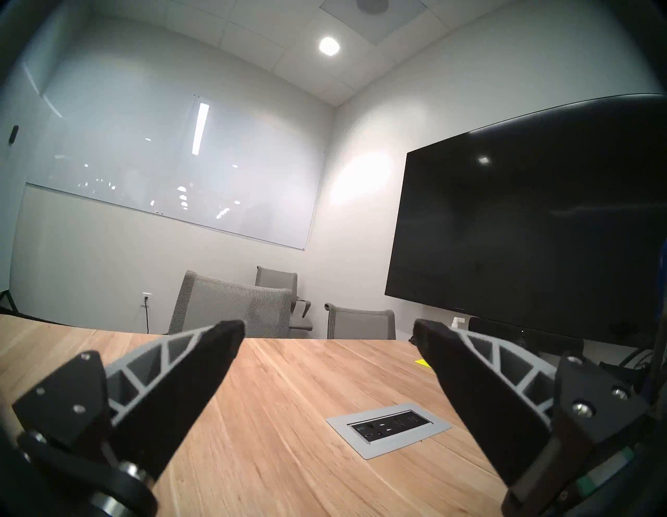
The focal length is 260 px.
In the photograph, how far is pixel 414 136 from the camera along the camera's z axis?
5.861 feet

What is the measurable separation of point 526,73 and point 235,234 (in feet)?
8.272

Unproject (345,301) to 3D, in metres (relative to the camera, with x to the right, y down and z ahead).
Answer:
(0.120, 0.368, 2.083)

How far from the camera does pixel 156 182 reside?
204.7 centimetres

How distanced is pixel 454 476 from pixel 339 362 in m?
0.490

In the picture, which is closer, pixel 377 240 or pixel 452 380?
pixel 452 380

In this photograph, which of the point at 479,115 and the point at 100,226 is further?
the point at 100,226

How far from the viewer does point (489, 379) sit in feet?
0.211

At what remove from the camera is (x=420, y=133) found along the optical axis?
1.736 m

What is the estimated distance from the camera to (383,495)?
0.906ft

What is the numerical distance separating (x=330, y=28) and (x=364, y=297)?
224.1 centimetres

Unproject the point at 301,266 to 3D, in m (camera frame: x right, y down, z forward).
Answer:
(-0.330, 0.110, 2.802)

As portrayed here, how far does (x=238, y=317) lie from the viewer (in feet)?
3.242

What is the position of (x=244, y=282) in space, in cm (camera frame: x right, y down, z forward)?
(-85.9, 25.9, 247.5)

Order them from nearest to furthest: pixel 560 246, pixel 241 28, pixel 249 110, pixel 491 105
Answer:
pixel 560 246 < pixel 491 105 < pixel 241 28 < pixel 249 110

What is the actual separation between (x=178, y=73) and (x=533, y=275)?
10.178ft

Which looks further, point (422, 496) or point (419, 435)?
point (419, 435)

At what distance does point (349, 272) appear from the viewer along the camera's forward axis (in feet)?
6.948

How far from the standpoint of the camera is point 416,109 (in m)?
1.811

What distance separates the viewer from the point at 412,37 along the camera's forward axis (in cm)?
178.6

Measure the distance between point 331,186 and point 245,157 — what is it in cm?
91.1

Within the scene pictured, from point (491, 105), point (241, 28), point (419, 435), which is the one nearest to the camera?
point (419, 435)

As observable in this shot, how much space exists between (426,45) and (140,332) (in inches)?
135.51
